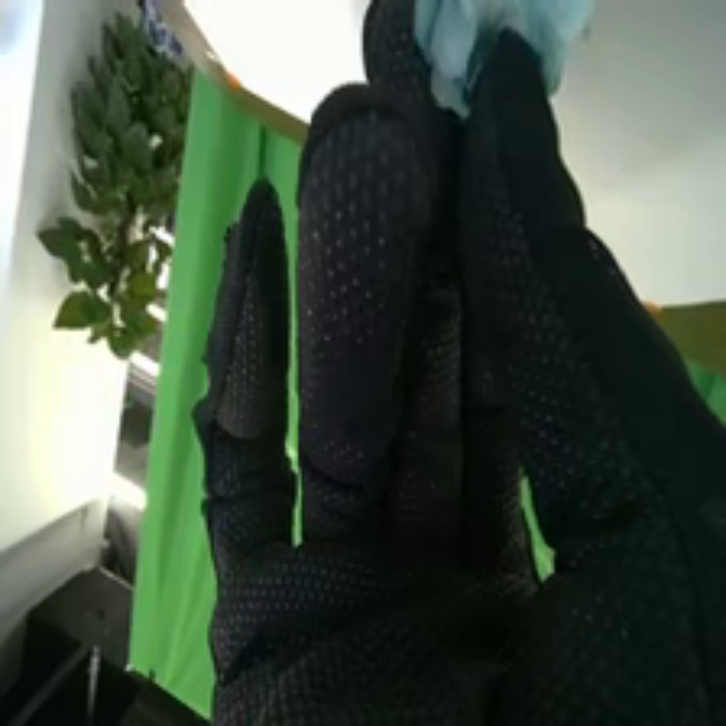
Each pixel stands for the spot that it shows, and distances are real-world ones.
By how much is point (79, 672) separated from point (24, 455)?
0.914 metres

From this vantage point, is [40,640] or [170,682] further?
[40,640]

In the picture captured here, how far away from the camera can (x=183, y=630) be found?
1.281 meters

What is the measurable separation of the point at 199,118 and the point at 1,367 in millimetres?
2098

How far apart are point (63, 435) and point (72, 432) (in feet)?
0.263

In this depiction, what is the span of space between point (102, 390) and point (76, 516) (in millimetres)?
623

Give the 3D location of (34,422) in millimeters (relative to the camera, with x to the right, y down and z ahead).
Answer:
(-2287, 241, 2498)

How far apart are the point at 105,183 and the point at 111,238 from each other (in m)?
0.234

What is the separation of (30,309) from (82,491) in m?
1.031

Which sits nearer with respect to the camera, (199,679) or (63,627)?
(199,679)

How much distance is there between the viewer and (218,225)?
1.191 meters

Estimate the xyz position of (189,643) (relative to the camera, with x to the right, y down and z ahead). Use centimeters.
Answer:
(-62.4, 56.1, 128.3)

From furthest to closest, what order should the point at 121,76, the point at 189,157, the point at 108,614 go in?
the point at 108,614
the point at 121,76
the point at 189,157

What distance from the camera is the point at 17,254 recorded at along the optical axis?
2.222m

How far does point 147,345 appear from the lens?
2878mm

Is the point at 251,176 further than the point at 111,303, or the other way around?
the point at 111,303

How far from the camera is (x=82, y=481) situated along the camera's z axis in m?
2.969

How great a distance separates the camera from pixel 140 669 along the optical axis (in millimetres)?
1288

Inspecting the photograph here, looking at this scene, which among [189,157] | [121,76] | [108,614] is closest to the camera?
[189,157]

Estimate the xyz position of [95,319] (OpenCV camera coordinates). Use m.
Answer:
(-1.906, -0.165, 2.556)

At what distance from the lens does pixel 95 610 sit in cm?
284.7

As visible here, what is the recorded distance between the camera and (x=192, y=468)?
1.239 meters

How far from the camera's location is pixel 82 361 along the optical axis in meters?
2.754
